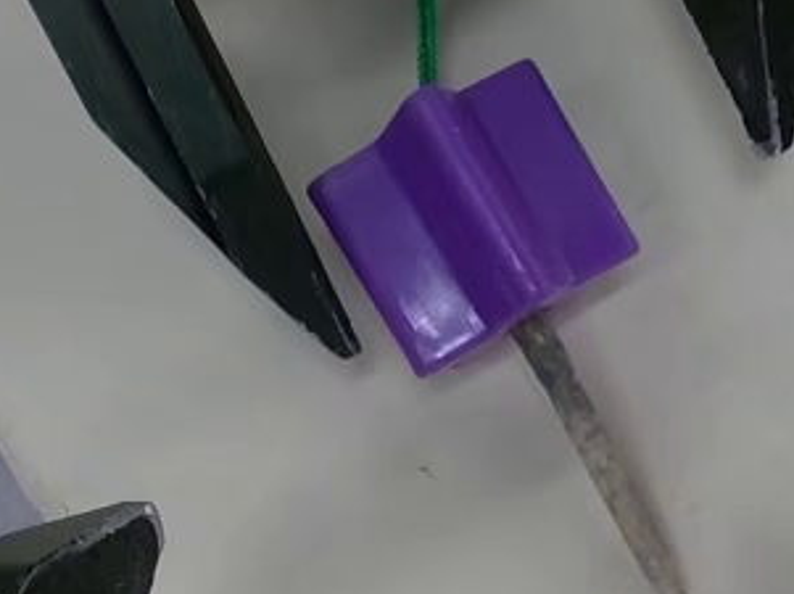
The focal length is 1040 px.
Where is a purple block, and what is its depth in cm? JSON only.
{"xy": [473, 215], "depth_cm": 12.6}
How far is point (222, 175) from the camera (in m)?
0.12
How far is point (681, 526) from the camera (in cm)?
14.2
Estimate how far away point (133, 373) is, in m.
0.15
